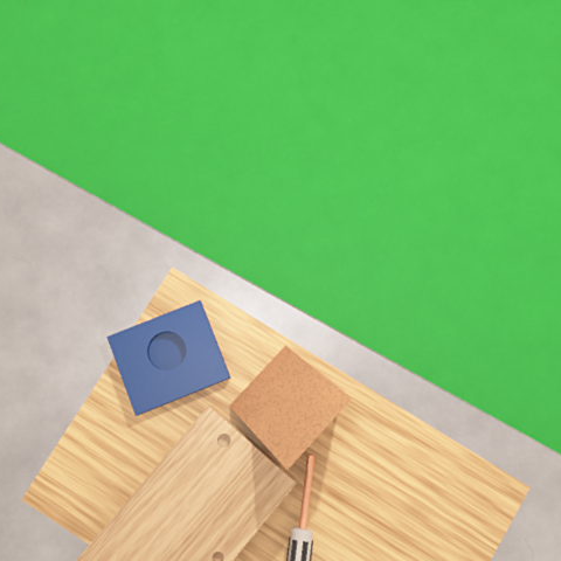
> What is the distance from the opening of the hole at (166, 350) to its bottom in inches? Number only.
0.4
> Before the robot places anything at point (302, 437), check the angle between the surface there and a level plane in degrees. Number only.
53
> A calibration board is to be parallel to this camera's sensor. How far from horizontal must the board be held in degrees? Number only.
9
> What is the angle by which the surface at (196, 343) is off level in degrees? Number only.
0
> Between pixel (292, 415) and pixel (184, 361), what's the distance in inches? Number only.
5.4
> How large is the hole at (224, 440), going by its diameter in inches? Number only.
0.5
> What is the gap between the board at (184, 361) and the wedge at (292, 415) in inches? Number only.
0.7
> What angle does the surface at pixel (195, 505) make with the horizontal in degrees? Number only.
0
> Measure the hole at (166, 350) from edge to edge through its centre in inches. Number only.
1.6
